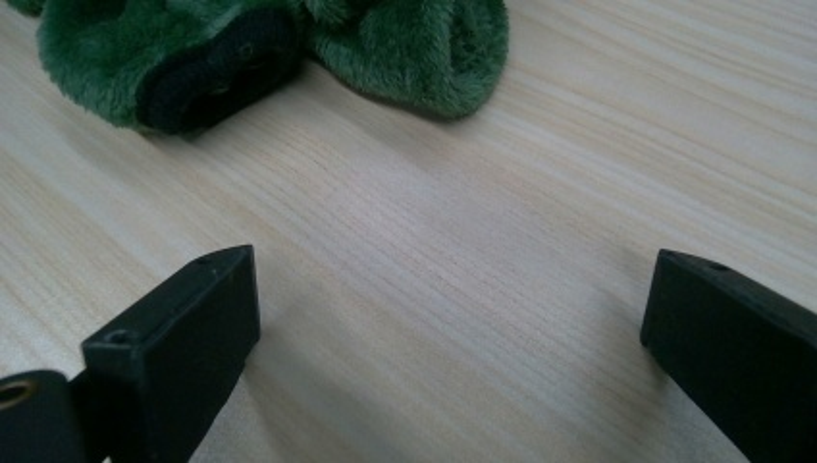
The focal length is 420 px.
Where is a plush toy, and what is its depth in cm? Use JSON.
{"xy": [162, 62], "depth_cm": 10.6}
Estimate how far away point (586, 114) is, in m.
0.131
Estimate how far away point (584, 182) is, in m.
0.119
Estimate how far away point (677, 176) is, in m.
0.120
